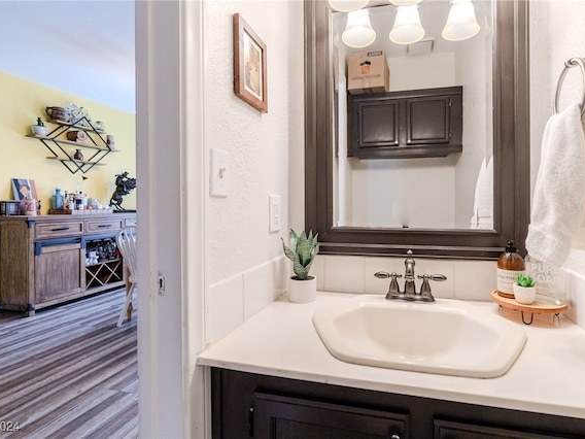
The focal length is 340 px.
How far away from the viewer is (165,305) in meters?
0.66

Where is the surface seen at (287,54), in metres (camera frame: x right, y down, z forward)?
(-0.02, -0.60, 1.24)

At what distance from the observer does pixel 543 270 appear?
3.30ft

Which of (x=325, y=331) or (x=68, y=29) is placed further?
(x=68, y=29)

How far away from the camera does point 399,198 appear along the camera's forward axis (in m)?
1.21

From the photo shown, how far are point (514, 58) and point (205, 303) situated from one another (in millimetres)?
1176

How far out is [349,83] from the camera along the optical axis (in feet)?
4.15

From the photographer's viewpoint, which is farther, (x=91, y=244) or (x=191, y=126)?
(x=91, y=244)

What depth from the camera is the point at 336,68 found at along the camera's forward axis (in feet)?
4.18

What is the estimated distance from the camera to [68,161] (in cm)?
401

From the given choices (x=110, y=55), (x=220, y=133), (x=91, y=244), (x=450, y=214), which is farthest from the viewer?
(x=91, y=244)

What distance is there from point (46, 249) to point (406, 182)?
3469 millimetres

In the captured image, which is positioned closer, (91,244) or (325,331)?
(325,331)

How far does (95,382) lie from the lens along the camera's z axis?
199 cm

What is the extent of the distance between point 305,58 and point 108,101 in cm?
411

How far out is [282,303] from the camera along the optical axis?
1.09 m

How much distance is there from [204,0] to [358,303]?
0.87m

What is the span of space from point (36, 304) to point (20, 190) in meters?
1.20

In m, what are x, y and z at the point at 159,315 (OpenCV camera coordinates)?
(-0.26, 0.19, 0.67)

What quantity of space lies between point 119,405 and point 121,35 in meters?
2.72

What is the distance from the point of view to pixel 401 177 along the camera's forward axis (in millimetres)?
1226

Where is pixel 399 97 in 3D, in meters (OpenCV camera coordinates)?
(0.38, -0.44, 1.23)

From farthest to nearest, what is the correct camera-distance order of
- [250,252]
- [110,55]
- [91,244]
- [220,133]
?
1. [91,244]
2. [110,55]
3. [250,252]
4. [220,133]
